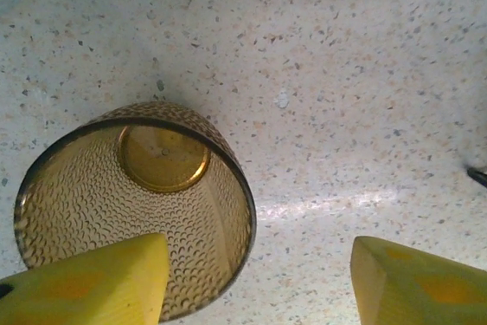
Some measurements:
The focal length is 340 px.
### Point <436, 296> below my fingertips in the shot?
yes

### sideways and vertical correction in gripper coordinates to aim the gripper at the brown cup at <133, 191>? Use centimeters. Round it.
6 cm to the left / 3 cm down

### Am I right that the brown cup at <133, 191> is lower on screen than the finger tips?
no

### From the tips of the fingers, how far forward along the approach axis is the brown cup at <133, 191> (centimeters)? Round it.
7 cm

